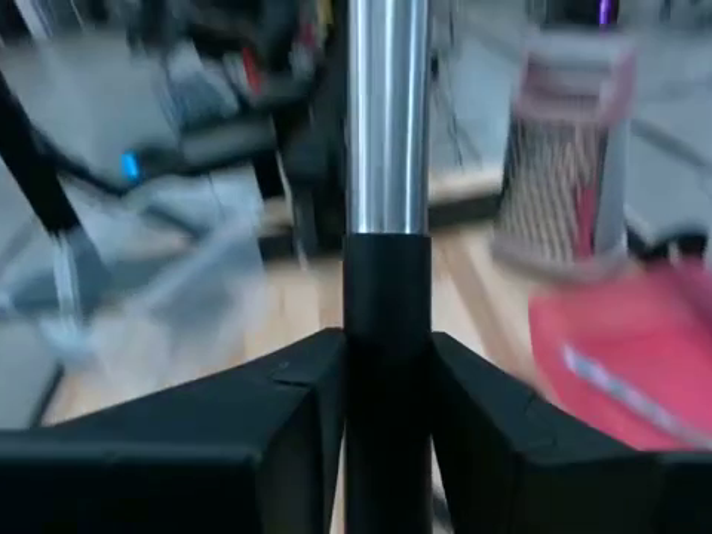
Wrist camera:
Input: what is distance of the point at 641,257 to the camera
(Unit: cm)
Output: 59.2 centimeters
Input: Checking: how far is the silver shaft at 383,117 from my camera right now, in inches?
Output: 3.6 inches
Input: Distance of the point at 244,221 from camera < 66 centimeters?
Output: Yep
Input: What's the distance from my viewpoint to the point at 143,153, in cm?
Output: 90.8 centimeters
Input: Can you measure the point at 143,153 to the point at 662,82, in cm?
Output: 345.4 centimeters
